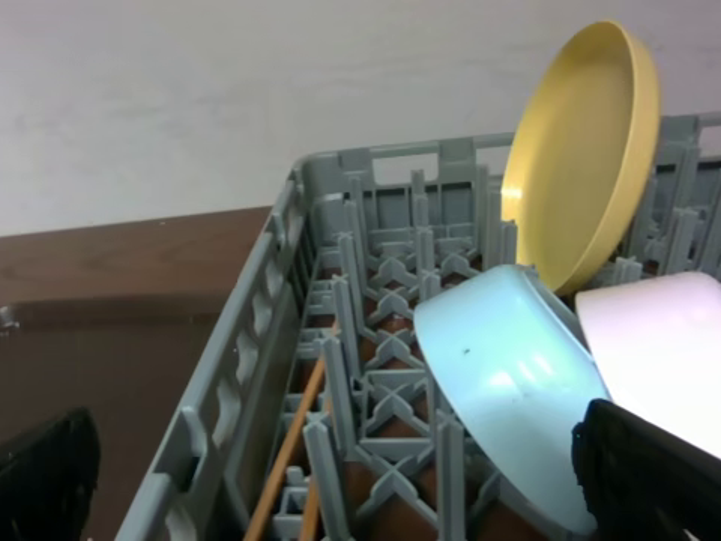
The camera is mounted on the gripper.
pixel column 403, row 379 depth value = 12.5 inches
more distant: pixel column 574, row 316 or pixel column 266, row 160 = pixel column 266, row 160
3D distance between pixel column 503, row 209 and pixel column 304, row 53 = 11.0 inches
